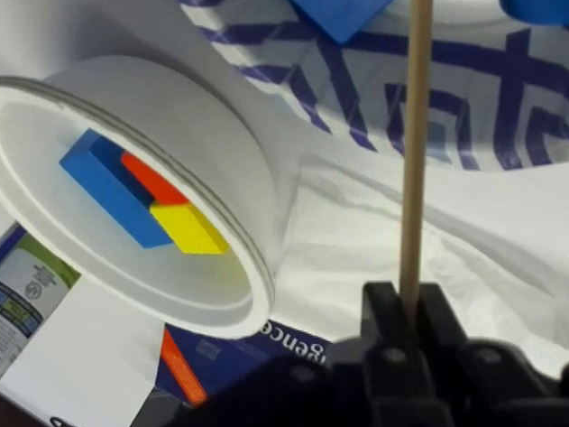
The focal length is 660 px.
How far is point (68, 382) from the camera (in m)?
0.971
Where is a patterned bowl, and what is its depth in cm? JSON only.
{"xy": [546, 90], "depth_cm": 17.8}
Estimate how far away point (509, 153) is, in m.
0.183
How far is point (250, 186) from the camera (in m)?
0.266
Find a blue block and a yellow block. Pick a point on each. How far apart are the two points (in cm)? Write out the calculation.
Blue block: pixel (92, 161), depth ≈ 29.7 cm
Yellow block: pixel (197, 237), depth ≈ 30.2 cm
Difference in the image plane ≈ 5.8 cm
Depth difference = 30.2 − 29.7 = 0.5 cm
Distance = √(difference in the image plane² + depth difference²) = √(5.8² + 0.5²) = 5.8 cm
